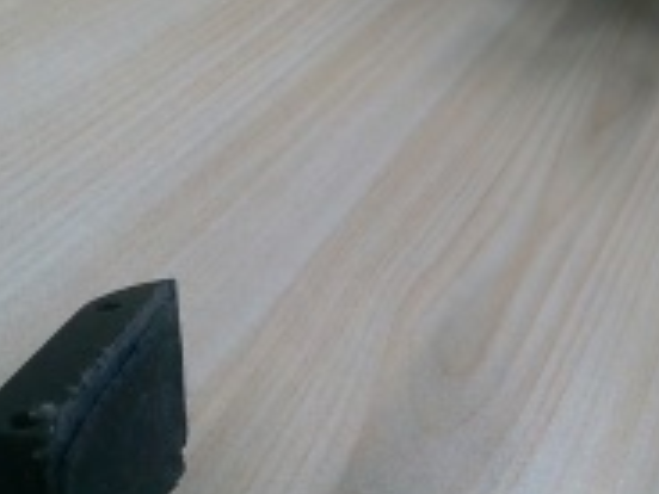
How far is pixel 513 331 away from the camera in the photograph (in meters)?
0.16

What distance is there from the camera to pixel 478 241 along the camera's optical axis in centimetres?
17.4

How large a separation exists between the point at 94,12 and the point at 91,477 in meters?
0.13

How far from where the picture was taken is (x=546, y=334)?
164mm

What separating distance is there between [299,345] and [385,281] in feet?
0.09

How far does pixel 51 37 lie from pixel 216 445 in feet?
0.31

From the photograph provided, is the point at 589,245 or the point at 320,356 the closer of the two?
the point at 320,356

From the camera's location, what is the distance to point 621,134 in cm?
22.2

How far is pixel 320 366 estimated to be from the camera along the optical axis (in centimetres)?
14.0

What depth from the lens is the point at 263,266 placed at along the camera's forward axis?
0.15 meters

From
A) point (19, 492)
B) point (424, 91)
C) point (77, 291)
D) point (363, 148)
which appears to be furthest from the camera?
point (424, 91)

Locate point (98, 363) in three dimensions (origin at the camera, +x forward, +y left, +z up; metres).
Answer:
(0.074, 0.022, -0.011)

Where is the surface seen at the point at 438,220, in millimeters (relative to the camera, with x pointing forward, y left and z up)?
(174, -25, 6)

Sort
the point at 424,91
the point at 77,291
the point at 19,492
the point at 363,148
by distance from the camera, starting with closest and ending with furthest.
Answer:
1. the point at 19,492
2. the point at 77,291
3. the point at 363,148
4. the point at 424,91

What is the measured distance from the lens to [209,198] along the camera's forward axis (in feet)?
0.51

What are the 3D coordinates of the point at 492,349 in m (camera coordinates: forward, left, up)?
(0.156, -0.034, -0.021)

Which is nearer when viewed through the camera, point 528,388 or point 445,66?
point 528,388

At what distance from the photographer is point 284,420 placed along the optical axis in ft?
0.43

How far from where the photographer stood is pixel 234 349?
13.7 centimetres

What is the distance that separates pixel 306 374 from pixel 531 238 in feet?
0.23

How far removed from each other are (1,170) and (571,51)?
17.3 centimetres

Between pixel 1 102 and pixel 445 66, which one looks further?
pixel 445 66
